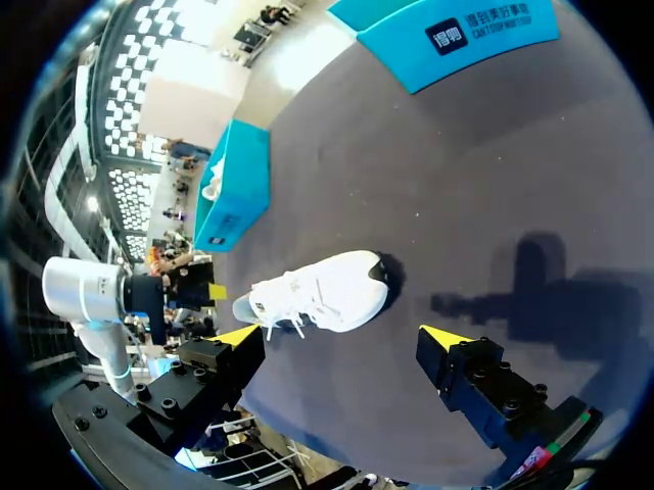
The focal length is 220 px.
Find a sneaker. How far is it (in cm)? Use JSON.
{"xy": [321, 290], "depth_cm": 26.6}
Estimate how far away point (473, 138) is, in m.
0.21
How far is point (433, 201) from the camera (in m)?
0.25
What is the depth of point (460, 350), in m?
0.07
